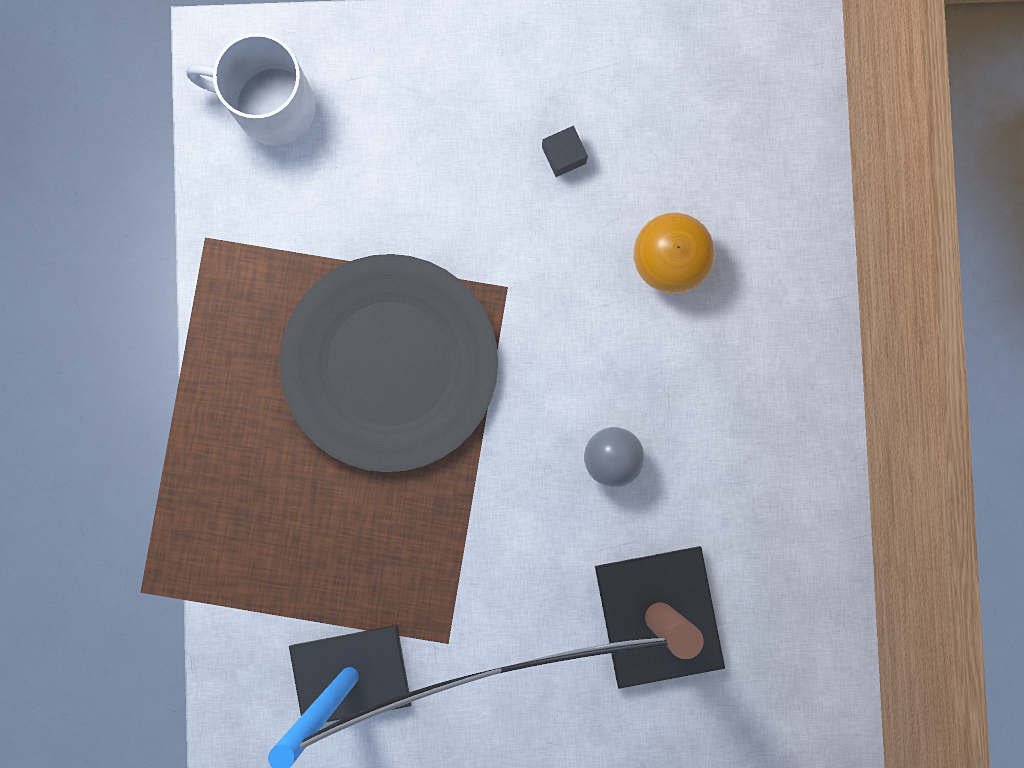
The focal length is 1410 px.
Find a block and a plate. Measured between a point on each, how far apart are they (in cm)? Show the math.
Block: pixel (564, 151), depth ≈ 138.8 cm
Plate: pixel (388, 363), depth ≈ 140.4 cm
Gap in the image plane ≈ 27.2 cm
Depth gap = 140.4 - 138.8 = 1.6 cm
Total distance = sqrt(gap in the image plane^2 + depth gap^2) = sqrt(27.2^2 + 1.6^2) = 27.2 cm
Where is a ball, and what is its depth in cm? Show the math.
Position in the image: (614, 457)
Opposite edges: (584, 457), (644, 457)
Apparent size = 644 - 584 = 60 px
Physical size ≈ 5.7 cm
Distance = focal length * physical size / apparent size = 1410 * 5.7 / 60 = 133.9 cm
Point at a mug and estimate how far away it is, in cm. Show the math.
Position in the image: (260, 88)
Opposite edges: (223, 48), (307, 128)
Apparent size = sqrt((307 - 223)^2 + (128 - 48)^2) = 116 px
Physical size ≈ 11.5 cm
Distance = focal length * physical size / apparent size = 1410 * 11.5 / 116 = 139.8 cm
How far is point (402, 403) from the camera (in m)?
1.401
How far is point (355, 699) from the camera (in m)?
1.370
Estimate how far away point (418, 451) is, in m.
1.388
